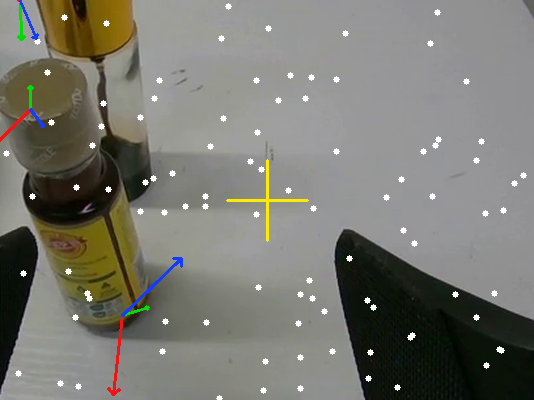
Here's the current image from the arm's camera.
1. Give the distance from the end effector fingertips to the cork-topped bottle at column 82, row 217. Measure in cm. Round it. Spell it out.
Five centimetres
